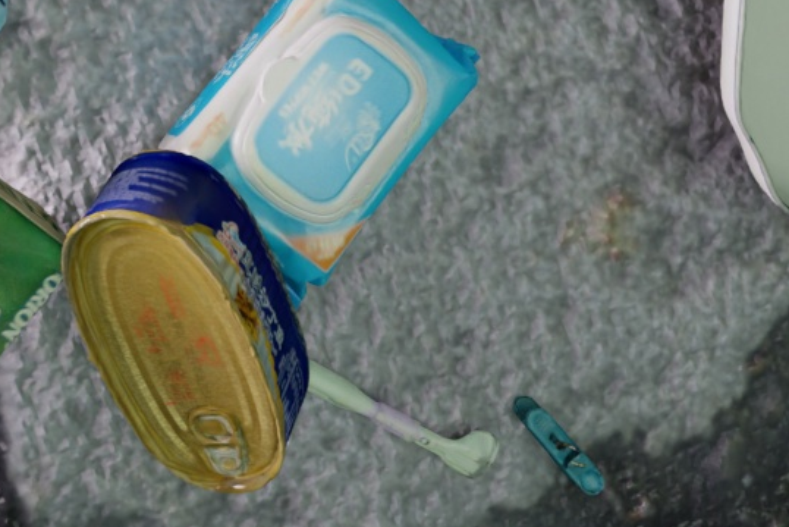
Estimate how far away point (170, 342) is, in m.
0.53
